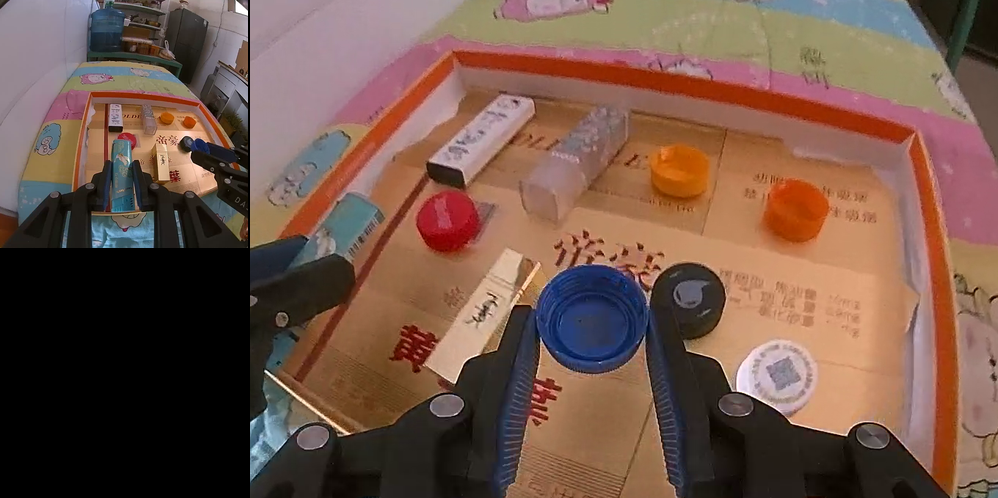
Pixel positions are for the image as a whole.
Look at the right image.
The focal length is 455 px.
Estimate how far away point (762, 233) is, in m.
0.203
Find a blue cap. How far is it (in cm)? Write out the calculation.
Pixel: (593, 318)
Edge pixels: (579, 265), (607, 372)
Size in the image = √((607 − 579)² + (372 − 265)²) = 111 px
True size ≈ 3.1 cm
Distance = focal length × true size ÷ size in the image = 455 × 3.1 ÷ 111 = 12.7 cm
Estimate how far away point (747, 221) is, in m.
0.208
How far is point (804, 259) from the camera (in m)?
0.190
